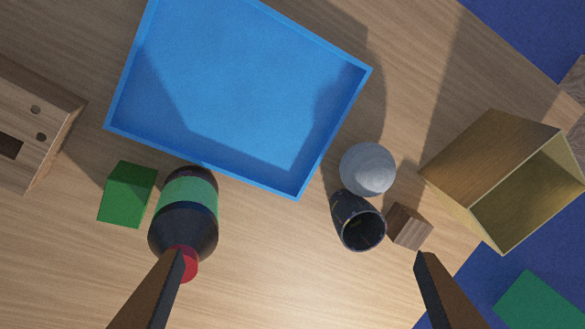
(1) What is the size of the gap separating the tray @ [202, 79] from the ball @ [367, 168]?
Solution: 0.021m
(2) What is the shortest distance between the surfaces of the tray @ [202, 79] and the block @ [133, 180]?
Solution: 0.032m
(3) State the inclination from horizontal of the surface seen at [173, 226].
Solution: 57 degrees
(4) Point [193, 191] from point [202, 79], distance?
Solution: 0.119m
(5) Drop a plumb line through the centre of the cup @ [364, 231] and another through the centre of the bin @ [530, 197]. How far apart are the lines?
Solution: 0.190m
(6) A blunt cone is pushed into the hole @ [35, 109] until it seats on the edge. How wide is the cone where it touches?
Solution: 0.008m
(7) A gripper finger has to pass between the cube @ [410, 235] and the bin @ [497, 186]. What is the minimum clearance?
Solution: 0.034m
